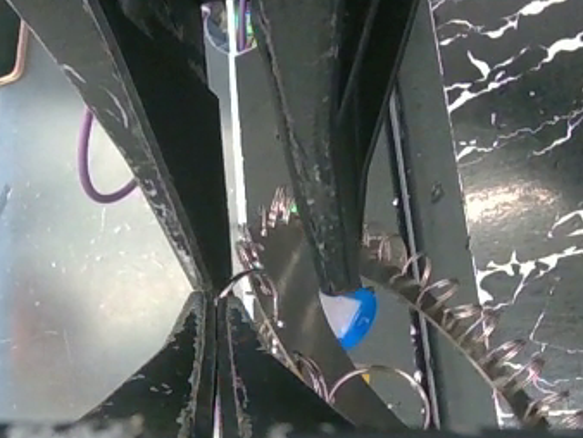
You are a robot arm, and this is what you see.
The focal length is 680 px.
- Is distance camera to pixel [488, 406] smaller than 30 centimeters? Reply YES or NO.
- NO
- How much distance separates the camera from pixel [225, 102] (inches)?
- 21.9 inches
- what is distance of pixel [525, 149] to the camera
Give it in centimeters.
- 42.2 centimeters
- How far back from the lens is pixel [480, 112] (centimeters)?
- 44.2 centimeters
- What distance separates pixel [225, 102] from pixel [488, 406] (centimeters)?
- 30.6 centimeters
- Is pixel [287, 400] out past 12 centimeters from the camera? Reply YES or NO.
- NO
